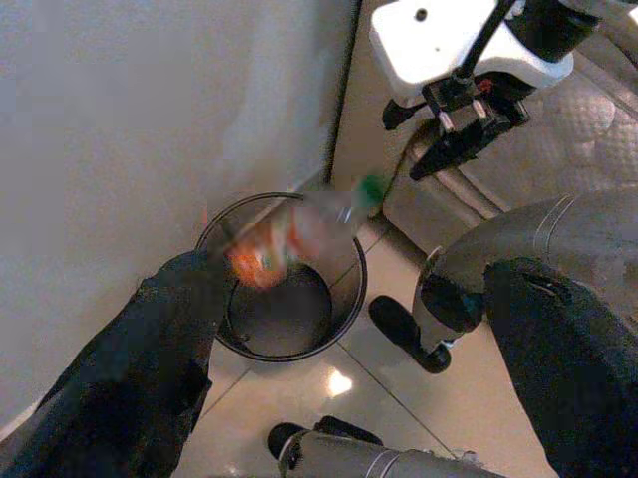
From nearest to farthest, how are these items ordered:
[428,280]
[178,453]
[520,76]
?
[178,453], [520,76], [428,280]

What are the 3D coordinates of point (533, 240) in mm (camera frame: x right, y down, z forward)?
(169, 2, 324)

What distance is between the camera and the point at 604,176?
0.474m

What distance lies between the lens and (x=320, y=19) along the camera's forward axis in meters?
0.509

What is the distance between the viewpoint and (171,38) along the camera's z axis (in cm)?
36.1

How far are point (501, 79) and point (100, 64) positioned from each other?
0.301 m

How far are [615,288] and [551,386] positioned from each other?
0.783 ft

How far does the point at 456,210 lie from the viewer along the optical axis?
676 mm

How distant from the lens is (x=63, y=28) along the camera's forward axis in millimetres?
285

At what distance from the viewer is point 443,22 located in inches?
7.26

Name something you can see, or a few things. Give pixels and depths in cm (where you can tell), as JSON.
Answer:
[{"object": "tiled floor", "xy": [300, 397], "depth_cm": 79.4}, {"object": "bottle", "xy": [293, 231]}]

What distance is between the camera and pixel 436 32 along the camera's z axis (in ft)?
0.602

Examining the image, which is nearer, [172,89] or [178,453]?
[178,453]

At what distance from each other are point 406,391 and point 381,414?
6.9cm

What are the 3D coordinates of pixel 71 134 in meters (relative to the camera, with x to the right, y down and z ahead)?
(-0.217, -0.089, 0.349)

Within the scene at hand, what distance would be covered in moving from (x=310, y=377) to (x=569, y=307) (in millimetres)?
790

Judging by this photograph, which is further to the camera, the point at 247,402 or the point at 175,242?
the point at 247,402

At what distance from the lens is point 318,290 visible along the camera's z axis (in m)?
0.796
